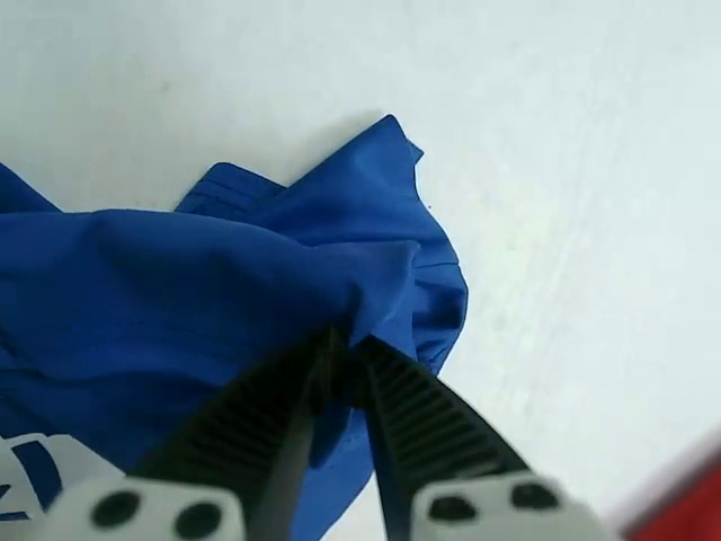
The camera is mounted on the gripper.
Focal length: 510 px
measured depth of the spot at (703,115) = 0.238 meters
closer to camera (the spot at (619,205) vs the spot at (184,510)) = the spot at (184,510)
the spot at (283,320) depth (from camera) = 0.147 meters
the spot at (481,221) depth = 0.224 meters
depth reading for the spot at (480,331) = 0.223 meters
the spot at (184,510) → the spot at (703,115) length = 0.268 meters
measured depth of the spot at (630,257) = 0.232 meters
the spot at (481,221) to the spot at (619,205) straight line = 0.065 meters
